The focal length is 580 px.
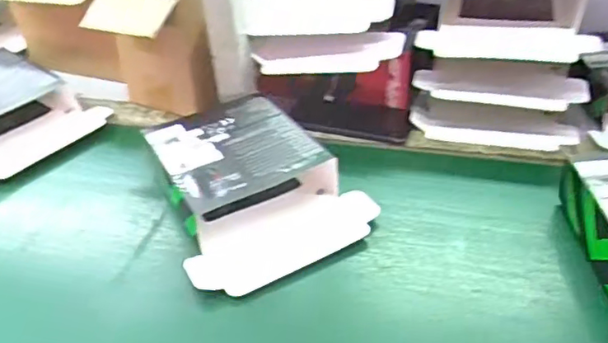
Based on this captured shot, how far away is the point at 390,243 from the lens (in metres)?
0.586

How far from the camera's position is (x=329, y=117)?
2.581ft

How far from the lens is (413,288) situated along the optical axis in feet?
1.817

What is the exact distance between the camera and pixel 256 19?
76.3 centimetres

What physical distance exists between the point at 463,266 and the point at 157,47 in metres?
0.496

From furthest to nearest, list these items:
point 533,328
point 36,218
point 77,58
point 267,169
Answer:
1. point 77,58
2. point 36,218
3. point 267,169
4. point 533,328

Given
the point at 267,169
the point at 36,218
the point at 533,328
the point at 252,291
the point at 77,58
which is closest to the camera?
the point at 533,328

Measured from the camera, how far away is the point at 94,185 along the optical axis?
707 millimetres

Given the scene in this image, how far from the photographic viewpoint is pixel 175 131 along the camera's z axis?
0.671 metres

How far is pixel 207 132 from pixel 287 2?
8.64 inches

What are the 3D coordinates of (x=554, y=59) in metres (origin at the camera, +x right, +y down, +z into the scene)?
(0.284, -0.126, 0.657)

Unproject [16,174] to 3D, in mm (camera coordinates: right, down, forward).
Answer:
(-360, 4, 727)

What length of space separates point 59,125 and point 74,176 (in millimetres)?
131

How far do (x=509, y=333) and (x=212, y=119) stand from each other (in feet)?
1.316

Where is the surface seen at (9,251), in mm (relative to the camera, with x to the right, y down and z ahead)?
(-317, 86, 626)

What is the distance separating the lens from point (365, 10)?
0.723 m

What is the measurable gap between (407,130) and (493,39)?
0.155 meters

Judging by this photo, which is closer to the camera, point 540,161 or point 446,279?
point 446,279

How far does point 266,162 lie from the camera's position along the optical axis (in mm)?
616

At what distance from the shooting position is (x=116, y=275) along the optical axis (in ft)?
1.910

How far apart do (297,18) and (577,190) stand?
0.395m

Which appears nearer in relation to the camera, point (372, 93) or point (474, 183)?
point (474, 183)

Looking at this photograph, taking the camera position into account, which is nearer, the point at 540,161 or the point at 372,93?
the point at 540,161
